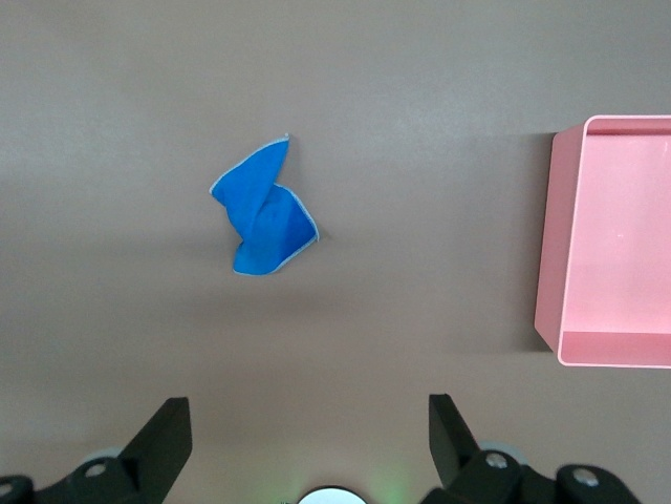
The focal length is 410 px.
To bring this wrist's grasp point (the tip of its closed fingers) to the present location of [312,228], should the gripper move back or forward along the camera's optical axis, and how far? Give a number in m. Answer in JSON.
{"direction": "forward", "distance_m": 0.459}

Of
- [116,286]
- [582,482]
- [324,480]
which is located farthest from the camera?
[324,480]

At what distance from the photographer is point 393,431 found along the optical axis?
0.688m

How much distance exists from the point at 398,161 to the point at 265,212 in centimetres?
21.0

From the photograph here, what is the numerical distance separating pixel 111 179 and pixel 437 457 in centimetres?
66.0

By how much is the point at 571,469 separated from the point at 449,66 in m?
0.580

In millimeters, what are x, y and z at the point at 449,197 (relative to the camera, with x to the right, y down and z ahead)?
(167, -83, 608)

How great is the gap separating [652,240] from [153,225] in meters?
0.765

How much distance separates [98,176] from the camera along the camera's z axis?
2.082 ft

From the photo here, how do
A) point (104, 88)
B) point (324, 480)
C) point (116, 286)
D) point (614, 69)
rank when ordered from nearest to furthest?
1. point (614, 69)
2. point (104, 88)
3. point (116, 286)
4. point (324, 480)

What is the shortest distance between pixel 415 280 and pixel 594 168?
306 millimetres

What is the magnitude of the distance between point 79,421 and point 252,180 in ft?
1.808

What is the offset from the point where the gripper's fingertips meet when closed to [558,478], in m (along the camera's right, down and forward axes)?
(0.065, -0.005, -0.065)

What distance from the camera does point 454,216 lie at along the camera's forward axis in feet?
2.009

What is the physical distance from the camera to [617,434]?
26.13 inches

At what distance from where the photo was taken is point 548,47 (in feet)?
1.839

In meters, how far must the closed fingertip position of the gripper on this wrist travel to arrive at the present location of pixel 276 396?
0.563

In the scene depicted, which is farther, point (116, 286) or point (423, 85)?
point (116, 286)

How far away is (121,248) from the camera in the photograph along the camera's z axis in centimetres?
65.5

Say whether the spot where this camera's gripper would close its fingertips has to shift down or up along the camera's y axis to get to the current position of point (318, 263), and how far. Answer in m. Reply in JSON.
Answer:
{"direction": "up", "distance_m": 0.045}

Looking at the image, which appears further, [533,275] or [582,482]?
[533,275]

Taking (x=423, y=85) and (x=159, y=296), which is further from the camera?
(x=159, y=296)

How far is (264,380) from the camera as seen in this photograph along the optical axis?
2.244 feet

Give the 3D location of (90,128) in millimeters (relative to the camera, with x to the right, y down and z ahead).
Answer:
(-382, -193, 621)

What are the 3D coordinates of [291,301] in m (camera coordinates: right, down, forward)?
(-0.074, 0.077, 0.654)

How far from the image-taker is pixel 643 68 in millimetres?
558

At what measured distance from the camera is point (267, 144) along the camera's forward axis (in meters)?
0.607
